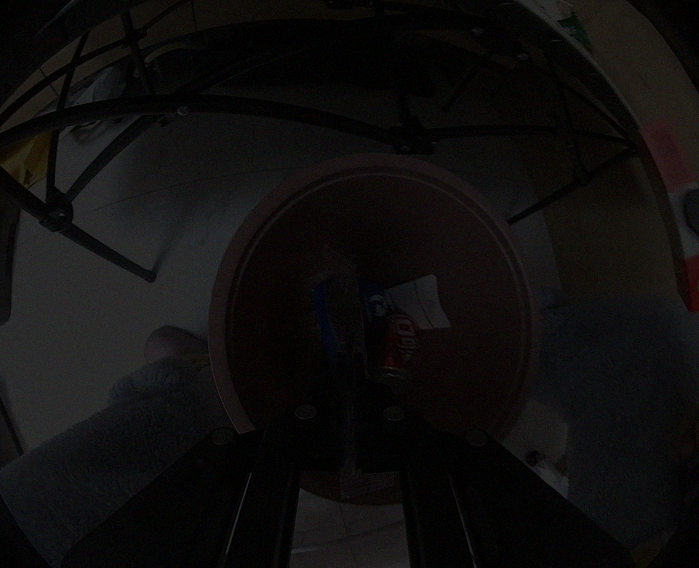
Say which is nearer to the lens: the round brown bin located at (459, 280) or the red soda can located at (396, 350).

round brown bin

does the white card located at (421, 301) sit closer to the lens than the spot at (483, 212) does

No.

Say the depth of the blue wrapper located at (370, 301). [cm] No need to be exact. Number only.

39

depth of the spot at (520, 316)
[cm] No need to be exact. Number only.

21

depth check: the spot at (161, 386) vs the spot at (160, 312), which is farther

spot at (160, 312)

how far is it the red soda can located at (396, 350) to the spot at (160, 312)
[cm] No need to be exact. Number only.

43

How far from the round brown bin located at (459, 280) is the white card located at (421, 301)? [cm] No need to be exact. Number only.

7

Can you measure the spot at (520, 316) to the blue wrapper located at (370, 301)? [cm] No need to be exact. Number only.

22

